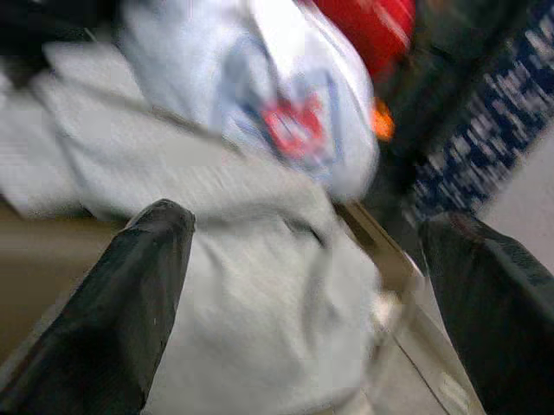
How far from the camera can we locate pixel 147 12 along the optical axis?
0.350 meters

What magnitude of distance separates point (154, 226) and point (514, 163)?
1238mm

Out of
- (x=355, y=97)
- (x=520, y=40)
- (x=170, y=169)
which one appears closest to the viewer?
(x=170, y=169)

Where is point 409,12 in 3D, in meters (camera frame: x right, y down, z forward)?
(0.172, -0.248, 0.455)

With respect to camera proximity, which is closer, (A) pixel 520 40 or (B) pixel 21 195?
(B) pixel 21 195

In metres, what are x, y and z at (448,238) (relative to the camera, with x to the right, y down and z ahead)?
(0.043, 0.009, 0.089)

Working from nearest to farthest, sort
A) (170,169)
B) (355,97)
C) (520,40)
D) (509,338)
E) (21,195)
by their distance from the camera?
(509,338)
(21,195)
(170,169)
(355,97)
(520,40)

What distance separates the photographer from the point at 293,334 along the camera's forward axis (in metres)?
0.248

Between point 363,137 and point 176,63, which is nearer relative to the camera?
point 176,63

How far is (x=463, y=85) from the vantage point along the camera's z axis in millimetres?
863

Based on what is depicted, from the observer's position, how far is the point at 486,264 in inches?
2.89

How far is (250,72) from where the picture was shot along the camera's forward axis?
0.324 meters

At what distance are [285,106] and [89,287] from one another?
0.998 feet

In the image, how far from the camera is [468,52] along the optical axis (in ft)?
2.787

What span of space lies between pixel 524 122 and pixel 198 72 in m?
1.001

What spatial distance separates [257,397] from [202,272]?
100 millimetres

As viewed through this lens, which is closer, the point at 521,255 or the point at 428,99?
the point at 521,255

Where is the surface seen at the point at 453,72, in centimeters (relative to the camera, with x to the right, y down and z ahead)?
(43.2, -32.4, 86.4)

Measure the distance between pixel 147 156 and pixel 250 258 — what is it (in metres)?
0.101

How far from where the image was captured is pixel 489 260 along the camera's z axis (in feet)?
0.239

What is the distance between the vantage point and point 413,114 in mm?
890

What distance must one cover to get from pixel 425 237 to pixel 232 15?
0.979 ft

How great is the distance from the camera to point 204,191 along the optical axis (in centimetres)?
25.5
